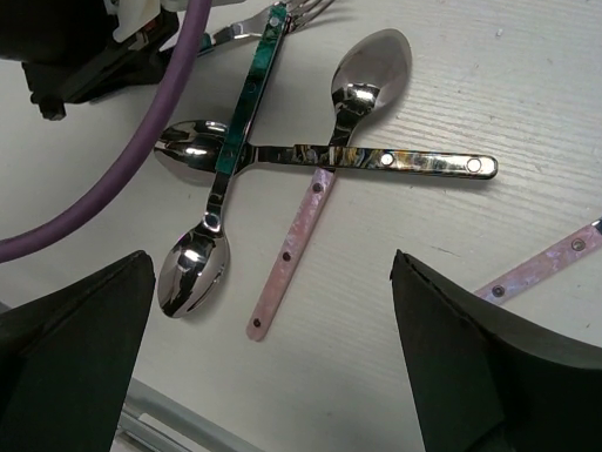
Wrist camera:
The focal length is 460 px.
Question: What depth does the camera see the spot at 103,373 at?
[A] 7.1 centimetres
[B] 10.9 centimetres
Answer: B

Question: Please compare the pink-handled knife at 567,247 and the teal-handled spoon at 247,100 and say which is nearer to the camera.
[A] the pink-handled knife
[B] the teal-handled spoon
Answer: A

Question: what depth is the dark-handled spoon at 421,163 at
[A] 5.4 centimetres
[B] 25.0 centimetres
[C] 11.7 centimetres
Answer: B

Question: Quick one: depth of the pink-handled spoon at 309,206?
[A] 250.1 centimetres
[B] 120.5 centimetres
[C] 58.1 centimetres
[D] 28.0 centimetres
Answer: D

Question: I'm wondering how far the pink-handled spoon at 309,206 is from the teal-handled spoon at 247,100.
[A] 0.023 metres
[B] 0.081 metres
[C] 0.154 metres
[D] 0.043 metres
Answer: B

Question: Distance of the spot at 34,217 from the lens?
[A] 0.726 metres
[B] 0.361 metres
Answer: B

